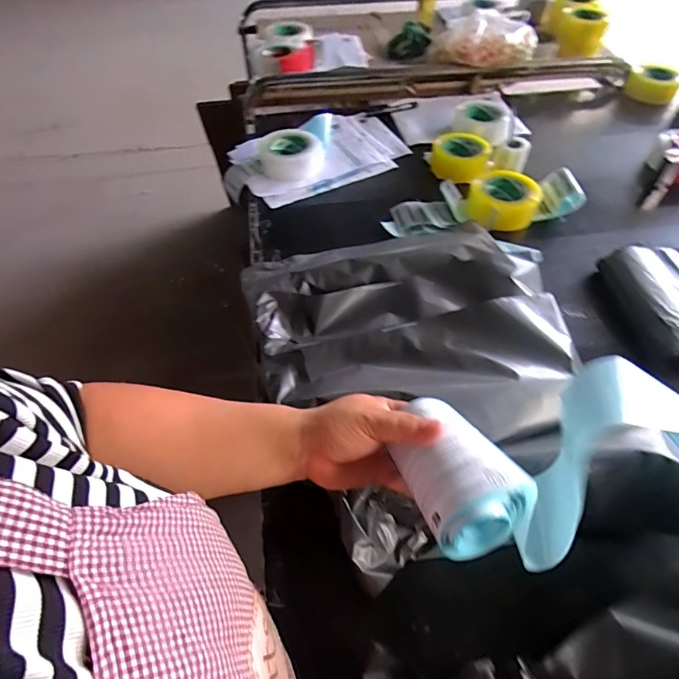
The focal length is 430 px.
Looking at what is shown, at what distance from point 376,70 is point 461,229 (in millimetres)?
627

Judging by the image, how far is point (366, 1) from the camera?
131.2cm

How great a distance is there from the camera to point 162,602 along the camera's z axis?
219mm

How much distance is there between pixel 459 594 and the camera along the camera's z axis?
0.500m

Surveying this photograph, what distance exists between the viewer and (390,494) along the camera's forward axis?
463mm

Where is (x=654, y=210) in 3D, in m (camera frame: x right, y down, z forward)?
(0.668, -0.273, 0.920)

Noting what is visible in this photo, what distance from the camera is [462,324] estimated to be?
1.864 feet

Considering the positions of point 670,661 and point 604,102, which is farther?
point 604,102

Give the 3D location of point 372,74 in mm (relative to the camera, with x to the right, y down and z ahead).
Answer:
(86, -691, 1131)

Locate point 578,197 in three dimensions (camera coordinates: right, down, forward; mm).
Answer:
(440, -262, 800)

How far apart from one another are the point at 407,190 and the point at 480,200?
0.151 metres

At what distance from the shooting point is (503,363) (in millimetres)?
542

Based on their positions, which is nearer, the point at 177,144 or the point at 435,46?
the point at 435,46

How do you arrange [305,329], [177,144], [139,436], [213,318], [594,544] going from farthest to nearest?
[177,144] > [213,318] > [305,329] > [594,544] > [139,436]

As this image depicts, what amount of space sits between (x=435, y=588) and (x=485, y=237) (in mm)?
524

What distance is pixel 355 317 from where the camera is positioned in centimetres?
62.3

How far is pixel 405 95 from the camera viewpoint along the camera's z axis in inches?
43.57

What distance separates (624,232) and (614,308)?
0.225m

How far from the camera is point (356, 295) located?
626 mm

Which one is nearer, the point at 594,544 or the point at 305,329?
the point at 594,544

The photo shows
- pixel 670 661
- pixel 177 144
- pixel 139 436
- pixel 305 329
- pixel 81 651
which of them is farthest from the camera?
pixel 177 144

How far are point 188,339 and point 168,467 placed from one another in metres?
1.658

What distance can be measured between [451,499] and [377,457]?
0.093 metres
